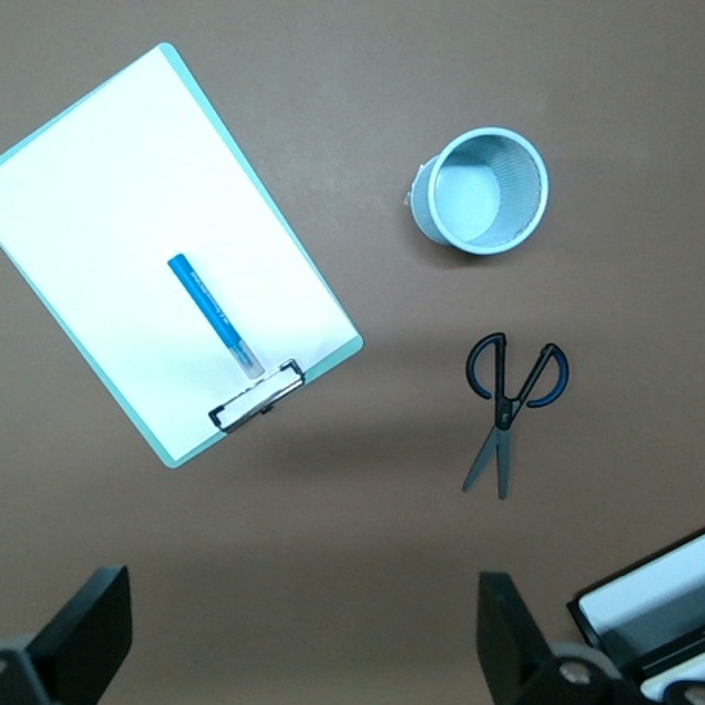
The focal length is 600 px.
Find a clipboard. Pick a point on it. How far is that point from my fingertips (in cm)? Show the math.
Where the fingertips would meet: at (309, 586), depth ≈ 16.4 cm
Clipboard: at (135, 180), depth ≈ 51.2 cm
Ahead = object depth - fingertip depth = 51.2 - 16.4 = 34.8 cm
Right of the fingertips ≈ -17.4 cm
Down from the fingertips ≈ -22.5 cm
Total distance = √(ahead² + right² + down²) = √(34.8² + (-17.4)² + (-22.5)²) = 44.9 cm
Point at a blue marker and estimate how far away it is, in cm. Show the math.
Position in the image: (180, 264)
Edges: (175, 258), (258, 376)
Size in pixels = √((258 - 175)² + (376 - 258)²) = 144 px
Physical size ≈ 12.7 cm
Distance = focal length × physical size / size in pixels = 600 × 12.7 / 144 = 52.9 cm
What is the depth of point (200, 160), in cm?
51.1
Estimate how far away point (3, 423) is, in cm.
55.0
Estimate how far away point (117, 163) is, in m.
0.509
